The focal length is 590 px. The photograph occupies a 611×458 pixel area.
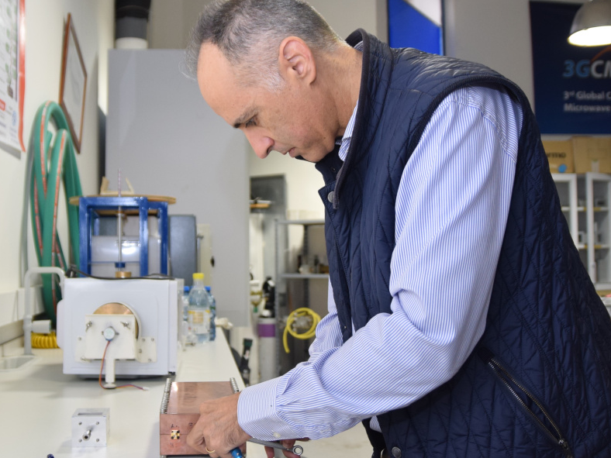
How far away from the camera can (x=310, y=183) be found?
5.90 m

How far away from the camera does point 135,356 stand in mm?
1419

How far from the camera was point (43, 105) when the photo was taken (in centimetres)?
240

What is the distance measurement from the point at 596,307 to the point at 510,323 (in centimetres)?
21

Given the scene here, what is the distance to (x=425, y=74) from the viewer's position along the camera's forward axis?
0.87 m

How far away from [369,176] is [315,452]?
280 centimetres

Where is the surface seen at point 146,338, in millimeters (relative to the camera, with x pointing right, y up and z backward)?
(-407, -279, -1479)

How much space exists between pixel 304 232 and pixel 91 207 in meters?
3.18

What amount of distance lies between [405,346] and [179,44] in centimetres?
532

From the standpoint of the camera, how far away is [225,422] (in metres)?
0.92

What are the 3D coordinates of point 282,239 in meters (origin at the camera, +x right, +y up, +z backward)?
(-0.20, -0.09, -5.16)

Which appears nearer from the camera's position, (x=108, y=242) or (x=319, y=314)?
(x=108, y=242)

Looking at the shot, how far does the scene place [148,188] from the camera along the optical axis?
3657mm

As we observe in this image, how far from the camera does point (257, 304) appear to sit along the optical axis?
5.66 m

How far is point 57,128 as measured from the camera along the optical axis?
2636 mm

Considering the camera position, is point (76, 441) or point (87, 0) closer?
point (76, 441)

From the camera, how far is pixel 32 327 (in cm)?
201

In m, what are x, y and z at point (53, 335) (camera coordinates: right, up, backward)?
(-0.91, -0.39, -2.07)

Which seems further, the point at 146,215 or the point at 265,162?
the point at 265,162

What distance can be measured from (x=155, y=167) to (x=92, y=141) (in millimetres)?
414

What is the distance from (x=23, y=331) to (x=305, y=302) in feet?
10.5

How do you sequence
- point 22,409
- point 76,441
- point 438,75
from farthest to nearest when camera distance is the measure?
point 22,409, point 76,441, point 438,75

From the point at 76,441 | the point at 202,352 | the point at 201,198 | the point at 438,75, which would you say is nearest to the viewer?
the point at 438,75
